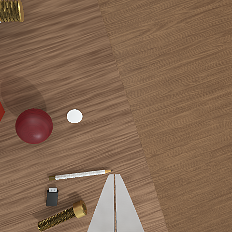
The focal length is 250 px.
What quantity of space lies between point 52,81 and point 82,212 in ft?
0.854

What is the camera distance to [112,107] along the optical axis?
1.367 ft

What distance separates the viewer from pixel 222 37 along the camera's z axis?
126.2cm

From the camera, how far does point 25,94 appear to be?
381 mm

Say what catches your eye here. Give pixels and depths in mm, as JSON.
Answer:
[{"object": "plug", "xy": [52, 196], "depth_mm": 472}, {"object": "coin", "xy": [74, 116], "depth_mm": 410}, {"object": "pencil", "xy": [78, 174], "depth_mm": 460}, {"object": "ball", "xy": [34, 126], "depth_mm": 351}]

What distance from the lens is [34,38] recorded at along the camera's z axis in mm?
347

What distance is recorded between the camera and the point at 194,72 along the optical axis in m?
1.325

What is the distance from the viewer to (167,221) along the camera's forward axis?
1844 millimetres

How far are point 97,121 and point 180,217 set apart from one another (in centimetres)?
170.5

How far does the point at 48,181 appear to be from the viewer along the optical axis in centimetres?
46.4

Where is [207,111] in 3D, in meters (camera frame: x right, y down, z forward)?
(0.546, -0.027, 1.455)

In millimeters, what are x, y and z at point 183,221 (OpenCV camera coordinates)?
(522, 809, 1879)

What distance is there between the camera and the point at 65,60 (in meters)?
0.368

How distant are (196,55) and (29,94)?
3.598ft
